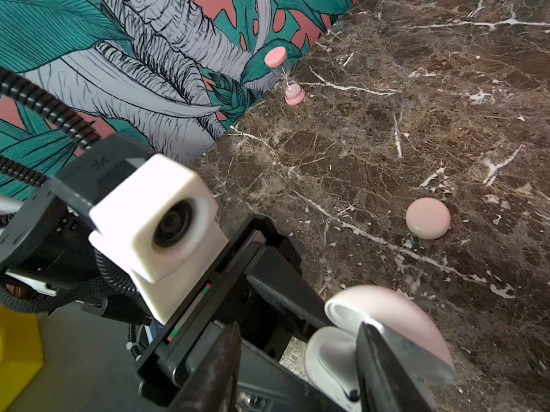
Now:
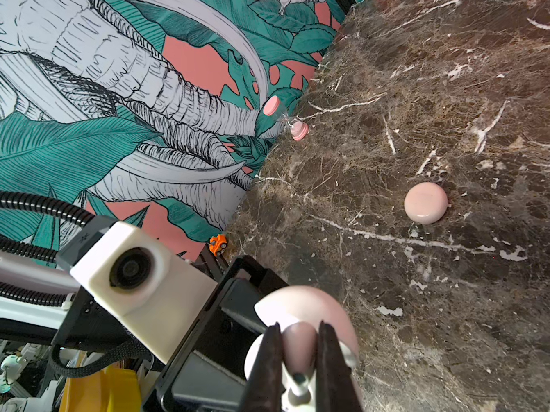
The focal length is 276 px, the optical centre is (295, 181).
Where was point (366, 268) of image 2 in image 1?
[351, 264]
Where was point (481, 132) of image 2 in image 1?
[492, 166]
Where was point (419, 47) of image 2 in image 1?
[445, 57]
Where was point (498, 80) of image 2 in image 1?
[518, 121]
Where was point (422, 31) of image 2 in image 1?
[450, 41]
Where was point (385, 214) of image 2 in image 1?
[380, 216]
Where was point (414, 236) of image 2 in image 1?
[408, 246]
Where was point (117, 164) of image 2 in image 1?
[62, 55]
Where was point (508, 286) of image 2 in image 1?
[492, 318]
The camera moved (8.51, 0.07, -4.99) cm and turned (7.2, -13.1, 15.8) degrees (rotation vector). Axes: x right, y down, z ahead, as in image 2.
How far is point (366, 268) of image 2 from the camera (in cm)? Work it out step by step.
Same point in image 1: (351, 264)
Lens distortion: small
With the camera's turn undone = (351, 264) rotated by (-7.2, 13.1, -15.8) degrees = (454, 282)
Shift in x = 454 - 366 = 88 px
Pixels from centre = 454 - 295 = 159 px
Depth = (focal length * move right - pixels from centre * move ahead) / shift = (276 * 8.51 - 159 * (-4.99)) / 88 = (2348.76 - (-793.41)) / 88 = 3142.17 / 88 = 35.7 cm
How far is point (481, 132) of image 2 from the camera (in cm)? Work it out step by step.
Same point in image 1: (492, 166)
Lens distortion: small
With the camera's turn undone = (492, 166) rotated by (-7.2, 13.1, -15.8) degrees = (593, 127)
Shift in x = 593 - 481 = 112 px
Pixels from centre = 593 - 295 = 298 px
Depth = (focal length * move right - pixels from centre * move ahead) / shift = (276 * 8.51 - 298 * (-4.99)) / 112 = (2348.76 - (-1487.02)) / 112 = 3835.78 / 112 = 34.2 cm
